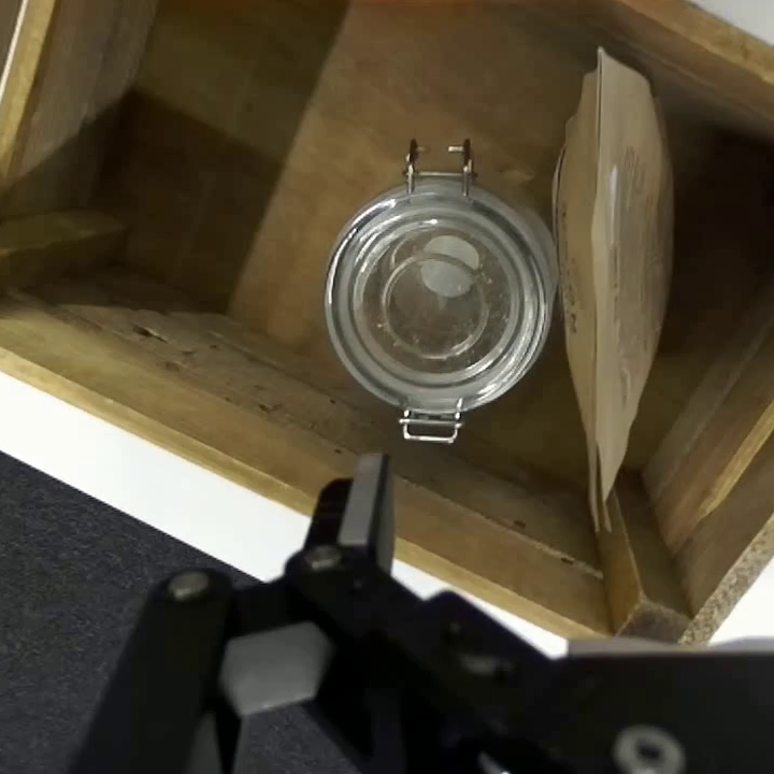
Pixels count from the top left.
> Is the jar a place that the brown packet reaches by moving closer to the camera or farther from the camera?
farther
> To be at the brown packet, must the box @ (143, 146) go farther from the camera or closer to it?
closer
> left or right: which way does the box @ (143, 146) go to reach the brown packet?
right
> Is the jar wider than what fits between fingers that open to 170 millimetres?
no
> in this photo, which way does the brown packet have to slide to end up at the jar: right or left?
left
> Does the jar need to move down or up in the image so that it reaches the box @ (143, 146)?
up
